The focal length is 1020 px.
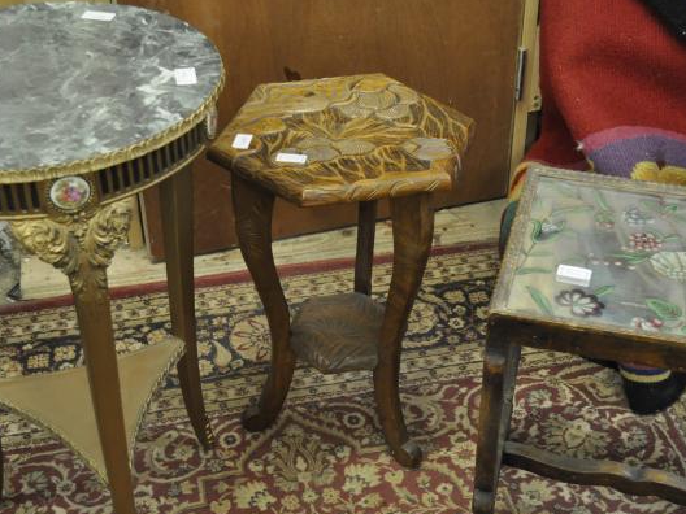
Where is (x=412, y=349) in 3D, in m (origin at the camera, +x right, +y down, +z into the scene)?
(0.17, 0.23, 2.53)

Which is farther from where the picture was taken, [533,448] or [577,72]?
[577,72]

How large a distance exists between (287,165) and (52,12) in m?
0.49

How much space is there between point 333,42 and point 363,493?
118cm

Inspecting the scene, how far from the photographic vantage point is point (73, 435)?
6.28 ft

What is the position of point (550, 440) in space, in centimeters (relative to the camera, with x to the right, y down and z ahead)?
(46, 41, 226)

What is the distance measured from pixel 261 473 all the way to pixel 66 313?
778 millimetres

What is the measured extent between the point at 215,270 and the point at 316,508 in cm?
90

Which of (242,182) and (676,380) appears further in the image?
(676,380)

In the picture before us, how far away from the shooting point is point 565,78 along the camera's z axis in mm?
2427

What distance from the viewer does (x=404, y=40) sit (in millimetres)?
2731

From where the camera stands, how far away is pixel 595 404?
237 centimetres

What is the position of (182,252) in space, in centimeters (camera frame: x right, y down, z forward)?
(-30, -1, 193)

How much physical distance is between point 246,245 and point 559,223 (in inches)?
23.7

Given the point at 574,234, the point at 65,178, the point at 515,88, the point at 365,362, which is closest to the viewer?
the point at 65,178

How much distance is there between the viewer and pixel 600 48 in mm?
2386

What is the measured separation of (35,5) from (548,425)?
139cm

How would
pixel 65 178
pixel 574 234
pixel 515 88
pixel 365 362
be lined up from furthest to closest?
pixel 515 88 > pixel 365 362 > pixel 574 234 > pixel 65 178

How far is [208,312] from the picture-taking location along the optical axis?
265 cm

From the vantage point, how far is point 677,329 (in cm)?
157

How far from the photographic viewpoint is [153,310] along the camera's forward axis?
2652 millimetres

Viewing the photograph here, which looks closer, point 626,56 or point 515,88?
point 626,56

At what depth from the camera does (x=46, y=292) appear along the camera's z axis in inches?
107
